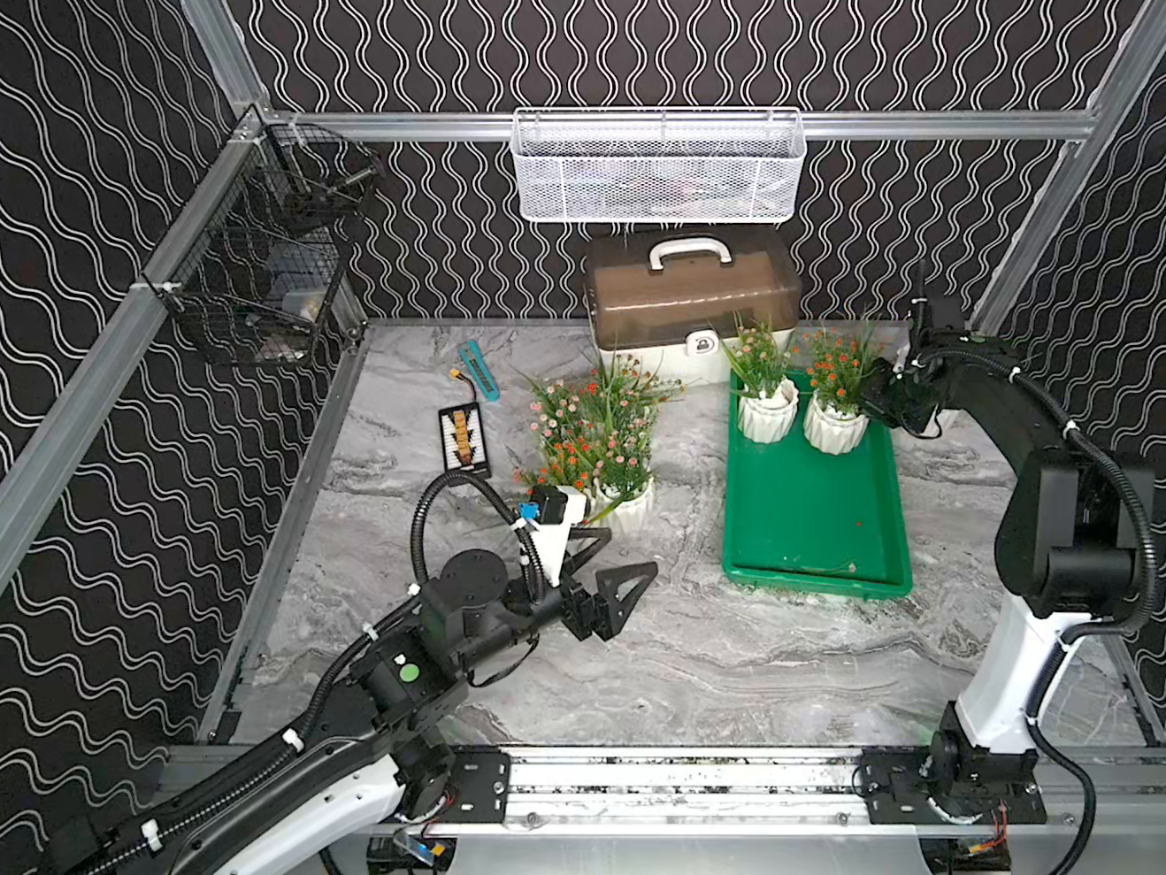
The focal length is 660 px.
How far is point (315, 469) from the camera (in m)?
1.07
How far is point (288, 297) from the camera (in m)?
0.85
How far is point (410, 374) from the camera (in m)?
1.15
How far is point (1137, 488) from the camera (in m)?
0.53
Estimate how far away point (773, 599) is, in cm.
89.9
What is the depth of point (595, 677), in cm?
83.6
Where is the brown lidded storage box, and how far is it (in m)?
(671, 297), 0.968 m
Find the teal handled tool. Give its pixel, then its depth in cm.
(489, 383), 112.9 cm
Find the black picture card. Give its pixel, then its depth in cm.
(467, 457), 102.2 cm
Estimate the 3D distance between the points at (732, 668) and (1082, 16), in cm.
95.7
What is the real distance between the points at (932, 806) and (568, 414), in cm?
63.2
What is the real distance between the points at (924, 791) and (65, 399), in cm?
98.0
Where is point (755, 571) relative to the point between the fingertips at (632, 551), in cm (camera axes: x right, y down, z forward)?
16.1, 6.3, 14.9
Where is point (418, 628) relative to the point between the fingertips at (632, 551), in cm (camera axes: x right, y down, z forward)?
-20.0, 4.7, -10.2
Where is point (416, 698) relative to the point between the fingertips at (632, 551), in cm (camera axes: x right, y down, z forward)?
-18.1, 8.3, -16.4
